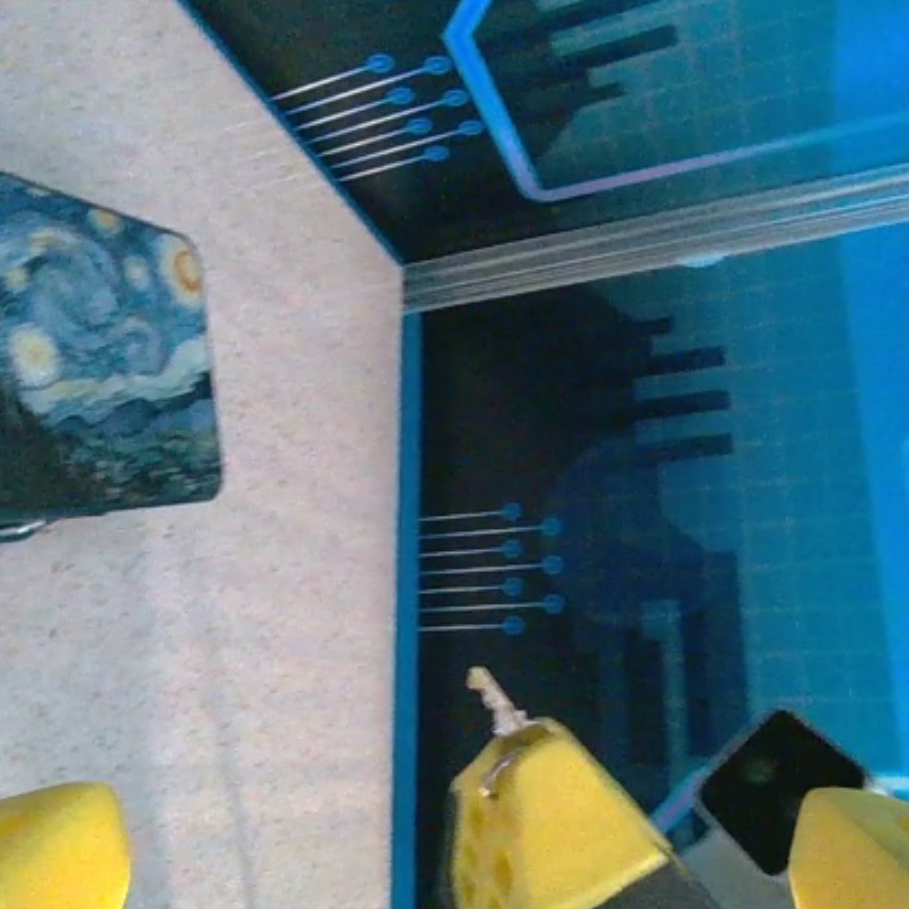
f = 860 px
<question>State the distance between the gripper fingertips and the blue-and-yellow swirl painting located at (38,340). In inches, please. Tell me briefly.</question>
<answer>Something like 11.7 inches.</answer>
